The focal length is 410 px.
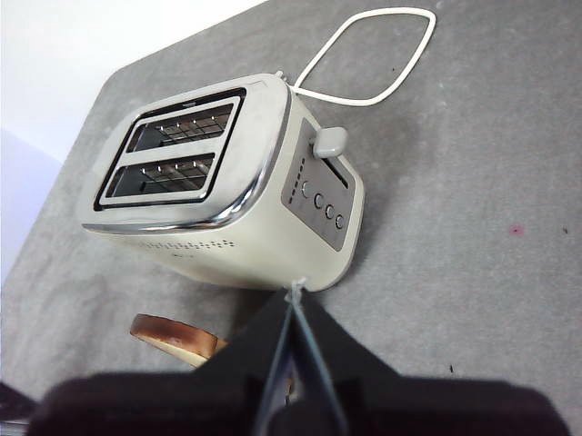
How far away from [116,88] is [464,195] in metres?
0.884

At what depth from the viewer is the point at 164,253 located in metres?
0.412

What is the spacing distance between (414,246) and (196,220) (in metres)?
0.218

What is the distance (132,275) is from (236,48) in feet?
1.479

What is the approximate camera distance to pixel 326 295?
1.431 feet

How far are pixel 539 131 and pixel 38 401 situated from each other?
74.8 centimetres

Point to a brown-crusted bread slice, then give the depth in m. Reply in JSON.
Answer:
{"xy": [177, 336], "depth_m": 0.343}

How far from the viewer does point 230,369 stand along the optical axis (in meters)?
0.081

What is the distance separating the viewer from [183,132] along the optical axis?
423mm

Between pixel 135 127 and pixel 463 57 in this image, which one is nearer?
pixel 135 127

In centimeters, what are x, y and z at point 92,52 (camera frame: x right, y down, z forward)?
(-50.3, -40.3, 100.7)

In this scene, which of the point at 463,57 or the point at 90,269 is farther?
the point at 90,269

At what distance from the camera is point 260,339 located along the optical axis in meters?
0.093

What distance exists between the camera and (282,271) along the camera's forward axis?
378 millimetres

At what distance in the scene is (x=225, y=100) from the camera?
14.53 inches

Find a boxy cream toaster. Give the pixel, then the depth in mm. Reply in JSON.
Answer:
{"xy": [245, 213], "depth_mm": 302}

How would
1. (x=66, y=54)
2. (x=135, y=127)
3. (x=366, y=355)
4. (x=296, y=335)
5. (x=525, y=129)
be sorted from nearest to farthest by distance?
(x=366, y=355)
(x=296, y=335)
(x=525, y=129)
(x=135, y=127)
(x=66, y=54)

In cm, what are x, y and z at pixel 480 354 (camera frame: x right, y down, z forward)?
(15.0, 11.4, 33.9)

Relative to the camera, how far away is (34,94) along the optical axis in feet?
3.892

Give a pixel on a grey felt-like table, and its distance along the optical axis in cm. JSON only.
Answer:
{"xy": [473, 236], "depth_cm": 38.4}
